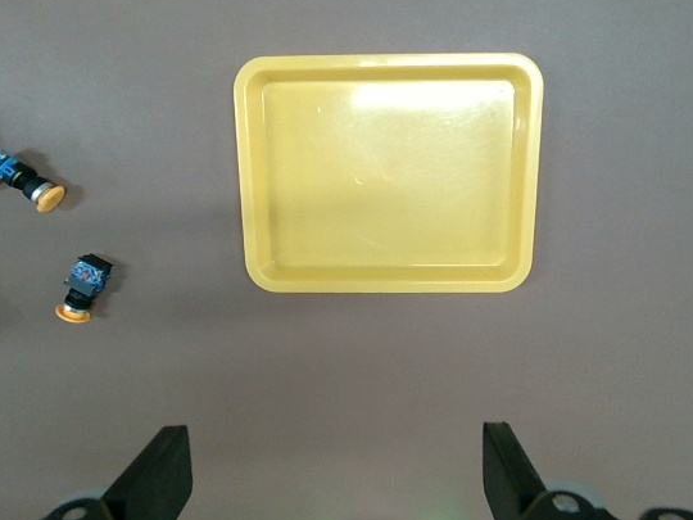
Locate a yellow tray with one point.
[249, 172]
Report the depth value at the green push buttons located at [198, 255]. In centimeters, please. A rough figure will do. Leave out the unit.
Green push buttons not visible.
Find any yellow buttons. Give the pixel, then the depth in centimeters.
[28, 182], 59 cm
